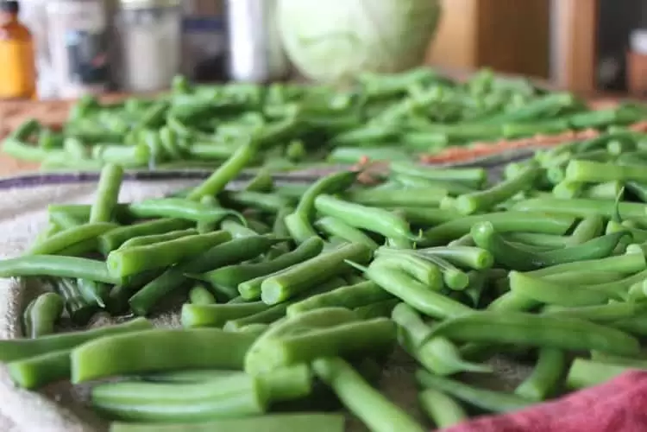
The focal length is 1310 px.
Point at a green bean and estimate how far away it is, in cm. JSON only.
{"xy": [158, 342], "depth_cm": 30.2}
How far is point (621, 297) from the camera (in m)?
0.33
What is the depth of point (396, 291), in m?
0.34
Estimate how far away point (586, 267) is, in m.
0.35
